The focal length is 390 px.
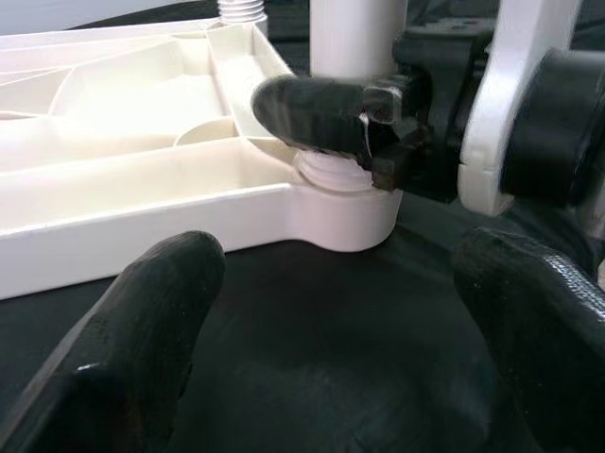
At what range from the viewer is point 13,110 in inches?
9.04

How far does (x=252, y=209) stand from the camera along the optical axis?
0.505 ft

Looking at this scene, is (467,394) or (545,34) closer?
(545,34)

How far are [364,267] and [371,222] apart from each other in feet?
0.072

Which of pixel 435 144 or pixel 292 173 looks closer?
pixel 435 144

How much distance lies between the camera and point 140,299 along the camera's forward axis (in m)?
0.065

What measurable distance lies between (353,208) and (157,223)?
74 millimetres

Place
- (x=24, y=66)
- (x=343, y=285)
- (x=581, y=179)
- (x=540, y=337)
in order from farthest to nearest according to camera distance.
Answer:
1. (x=24, y=66)
2. (x=343, y=285)
3. (x=581, y=179)
4. (x=540, y=337)

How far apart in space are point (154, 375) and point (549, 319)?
6.5 centimetres

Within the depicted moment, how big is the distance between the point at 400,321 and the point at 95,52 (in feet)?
0.943

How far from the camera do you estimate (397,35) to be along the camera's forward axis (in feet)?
0.369

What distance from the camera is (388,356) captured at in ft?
0.448

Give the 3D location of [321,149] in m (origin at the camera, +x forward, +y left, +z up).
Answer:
(0.127, -0.005, 0.026)

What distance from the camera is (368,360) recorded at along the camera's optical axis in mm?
136

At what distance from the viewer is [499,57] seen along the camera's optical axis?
0.307ft

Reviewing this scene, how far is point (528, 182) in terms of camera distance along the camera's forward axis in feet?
0.329

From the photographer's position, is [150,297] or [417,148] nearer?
[150,297]

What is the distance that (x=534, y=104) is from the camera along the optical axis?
94 mm

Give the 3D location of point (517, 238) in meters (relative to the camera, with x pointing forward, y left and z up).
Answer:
(0.081, -0.044, -0.002)

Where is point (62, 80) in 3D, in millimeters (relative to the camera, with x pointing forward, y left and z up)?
(245, 156, 96)

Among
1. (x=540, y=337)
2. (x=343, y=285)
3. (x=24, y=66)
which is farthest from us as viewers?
(x=24, y=66)

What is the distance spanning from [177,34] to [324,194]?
227mm

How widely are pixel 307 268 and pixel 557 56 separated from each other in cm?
11.3
